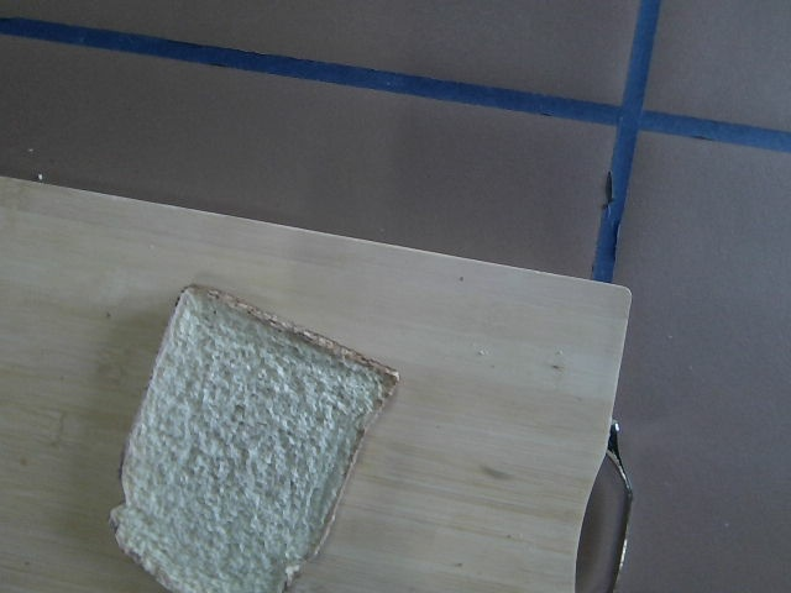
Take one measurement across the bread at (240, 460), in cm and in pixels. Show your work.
Physical size ~ 10.5 cm
Edges: (137, 415), (336, 502)
Size in the image = sqrt((336 - 137)**2 + (502 - 415)**2) = 217 px
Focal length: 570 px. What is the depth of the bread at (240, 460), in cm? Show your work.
Distance from the camera = focal length * physical size / size in the image = 570 * 10.5 / 217 = 27.6 cm
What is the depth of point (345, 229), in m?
0.292
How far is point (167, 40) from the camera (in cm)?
29.6
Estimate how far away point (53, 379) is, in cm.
28.1
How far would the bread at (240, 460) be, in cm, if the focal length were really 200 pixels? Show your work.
Distance from the camera = focal length * physical size / size in the image = 200 * 10.5 / 217 = 9.7 cm
